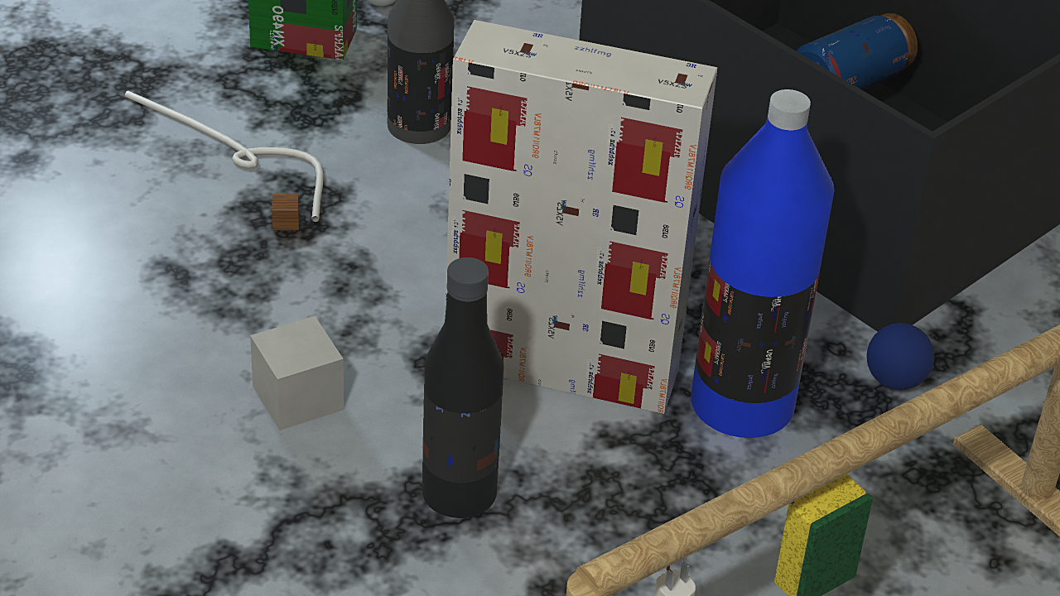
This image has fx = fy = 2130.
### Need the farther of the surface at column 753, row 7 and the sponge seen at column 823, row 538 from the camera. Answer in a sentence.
Seen from the camera, of the surface at column 753, row 7 and the sponge seen at column 823, row 538 the further one is the surface at column 753, row 7.

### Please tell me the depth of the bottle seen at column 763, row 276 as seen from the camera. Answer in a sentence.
The bottle seen at column 763, row 276 sits 1.65 m from the camera.

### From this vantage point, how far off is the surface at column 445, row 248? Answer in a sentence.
The surface at column 445, row 248 sits 1.93 m from the camera.

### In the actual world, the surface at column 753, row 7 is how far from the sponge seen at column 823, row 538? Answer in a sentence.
The actual distance between the surface at column 753, row 7 and the sponge seen at column 823, row 538 is close to 0.83 m.

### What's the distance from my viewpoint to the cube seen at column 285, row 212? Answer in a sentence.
The distance between the camera and the cube seen at column 285, row 212 comes out to 1.92 m.

